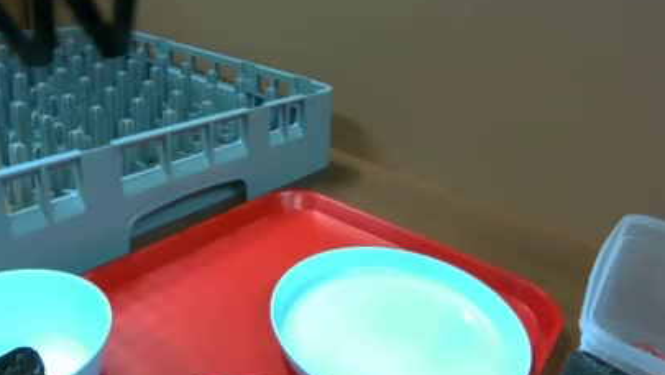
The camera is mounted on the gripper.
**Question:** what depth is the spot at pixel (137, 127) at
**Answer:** Roughly 67.9 centimetres.

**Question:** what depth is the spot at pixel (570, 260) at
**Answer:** Roughly 54.1 centimetres.

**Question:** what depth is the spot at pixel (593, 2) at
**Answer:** Roughly 52.9 centimetres.

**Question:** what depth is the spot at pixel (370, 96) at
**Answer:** Roughly 69.8 centimetres.

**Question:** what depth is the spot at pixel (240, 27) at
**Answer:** Roughly 78.8 centimetres.

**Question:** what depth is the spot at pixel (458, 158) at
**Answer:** Roughly 65.4 centimetres.

